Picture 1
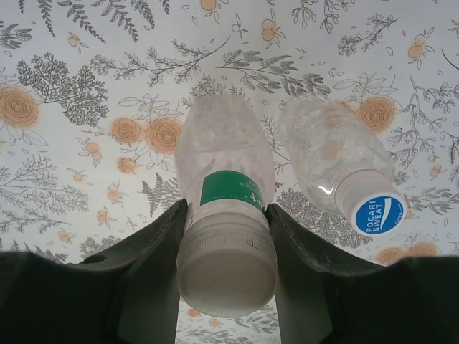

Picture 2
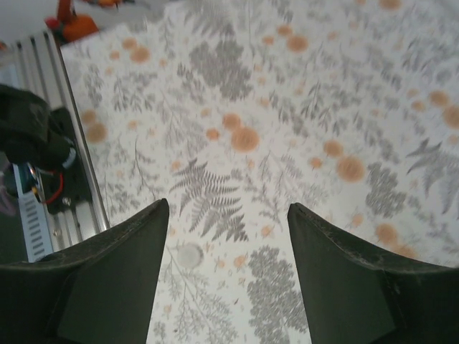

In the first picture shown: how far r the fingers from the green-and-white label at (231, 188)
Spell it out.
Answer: Two centimetres.
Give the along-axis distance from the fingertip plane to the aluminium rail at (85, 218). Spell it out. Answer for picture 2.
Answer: Fifteen centimetres.
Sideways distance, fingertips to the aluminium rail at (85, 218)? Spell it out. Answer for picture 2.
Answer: Left twenty-three centimetres.
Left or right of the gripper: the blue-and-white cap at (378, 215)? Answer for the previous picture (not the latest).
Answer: Right.
